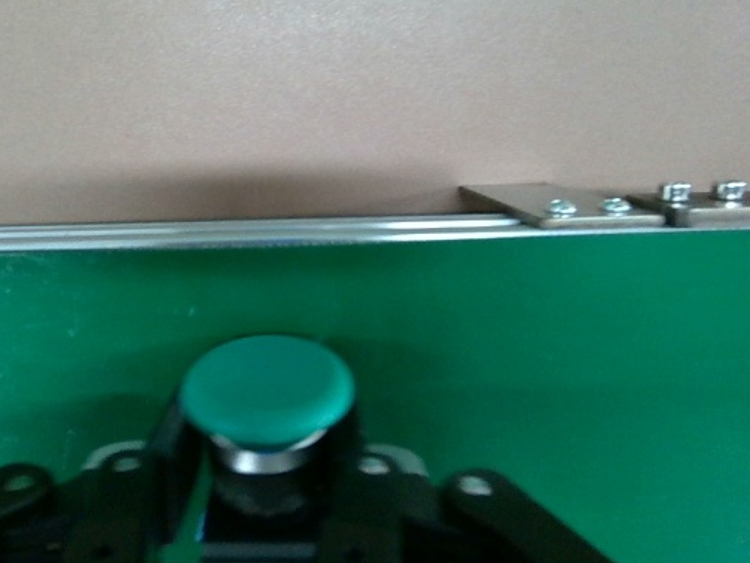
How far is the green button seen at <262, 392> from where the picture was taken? 131 mm.
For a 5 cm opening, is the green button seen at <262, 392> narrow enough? Yep.
